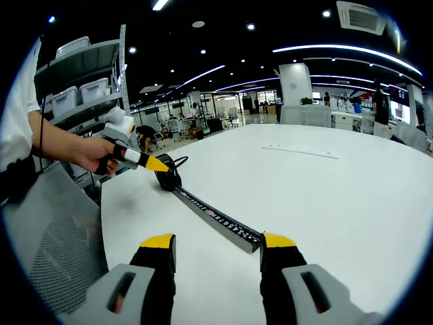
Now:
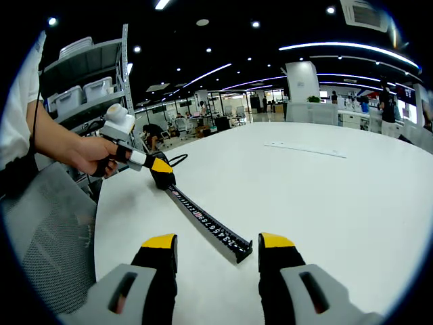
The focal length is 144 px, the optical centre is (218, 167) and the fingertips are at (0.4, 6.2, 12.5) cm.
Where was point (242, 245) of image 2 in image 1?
[256, 236]
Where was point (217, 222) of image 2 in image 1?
[230, 218]
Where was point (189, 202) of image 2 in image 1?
[199, 202]
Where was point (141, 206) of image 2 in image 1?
[148, 206]
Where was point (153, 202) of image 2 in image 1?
[159, 202]
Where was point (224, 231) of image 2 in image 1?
[238, 225]
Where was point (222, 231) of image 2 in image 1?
[235, 226]
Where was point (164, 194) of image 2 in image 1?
[171, 195]
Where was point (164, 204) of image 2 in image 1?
[172, 204]
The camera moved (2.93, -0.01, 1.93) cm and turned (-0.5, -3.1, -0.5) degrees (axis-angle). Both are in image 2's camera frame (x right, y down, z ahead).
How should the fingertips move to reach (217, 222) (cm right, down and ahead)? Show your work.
Match in image 1: (230, 218)
Lens distortion: small
With the camera's turn undone = (230, 218) rotated by (0.5, 3.1, 0.5) degrees = (237, 217)
Shift in x = 237 - 217 = 20 px
Pixels from centre = 237 - 218 = 19 px
Depth = (focal length * move right - pixels from centre * move ahead) / shift = (144 * 2.93 - 19 * 1.93) / 20 = (421.92 - 36.67) / 20 = 385.25 / 20 = 19.3 cm
Right of the camera ≈ -0.2 cm
Down from the camera ≈ 7.7 cm
Offset = (right, down, depth) - fingertips = (-0.2, 7.7, 19.3) - (0.4, 6.2, 12.5) = (-0.6, 1.5, 6.8) cm
If I closed now, would that point be between the fingertips? no
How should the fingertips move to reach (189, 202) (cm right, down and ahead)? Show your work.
Match in image 1: (199, 202)
Lens distortion: small
With the camera's turn undone = (199, 202) rotated by (0.5, 3.1, 0.5) degrees = (207, 200)
Shift in x = 207 - 189 = 18 px
Pixels from centre = 207 - 218 = -11 px
Depth = (focal length * move right - pixels from centre * move ahead) / shift = (144 * 2.93 - (-11) * 1.93) / 18 = (421.92 - (-21.23)) / 18 = 443.15 / 18 = 24.6 cm
Right of the camera ≈ -5.3 cm
Down from the camera ≈ 6.3 cm
Offset = (right, down, depth) - fingertips = (-5.3, 6.3, 24.6) - (0.4, 6.2, 12.5) = (-5.7, 0.1, 12.1) cm
If I closed now, would that point be between the fingertips? no
